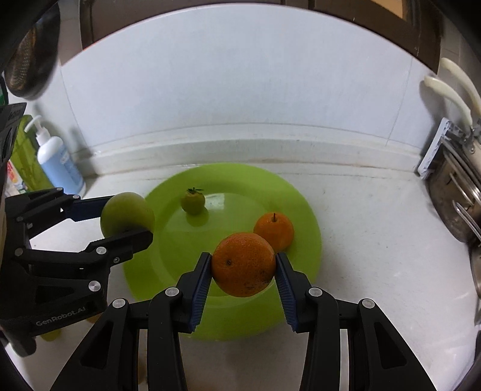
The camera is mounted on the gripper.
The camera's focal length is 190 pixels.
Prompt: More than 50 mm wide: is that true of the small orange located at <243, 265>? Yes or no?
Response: no

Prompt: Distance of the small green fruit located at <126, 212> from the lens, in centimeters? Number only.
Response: 12

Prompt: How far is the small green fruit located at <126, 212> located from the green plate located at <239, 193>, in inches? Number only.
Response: 6

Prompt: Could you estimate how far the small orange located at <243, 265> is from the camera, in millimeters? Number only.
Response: 102

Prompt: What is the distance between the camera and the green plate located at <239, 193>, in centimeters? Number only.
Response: 24

